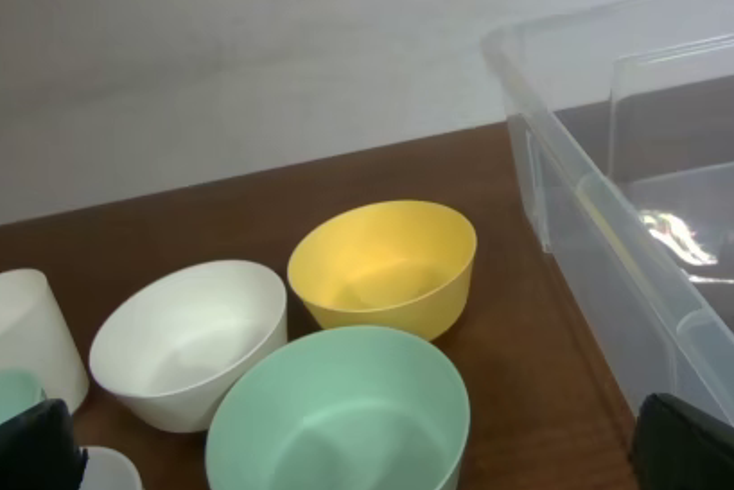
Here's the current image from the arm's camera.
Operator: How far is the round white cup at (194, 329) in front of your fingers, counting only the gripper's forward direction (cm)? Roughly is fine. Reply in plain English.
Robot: Depth-wise, along the approach, the round white cup at (194, 329) lies in front of the fingers by 25cm.
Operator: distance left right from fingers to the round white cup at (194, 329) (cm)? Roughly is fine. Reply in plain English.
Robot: The lateral shift required before the jaws line up with the round white cup at (194, 329) is 11cm to the left.
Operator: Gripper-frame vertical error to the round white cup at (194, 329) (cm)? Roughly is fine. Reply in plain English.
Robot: The up/down offset of the round white cup at (194, 329) from the tool axis, in the gripper's own frame, is 16cm down.
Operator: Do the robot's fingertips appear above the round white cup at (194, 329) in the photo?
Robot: No.
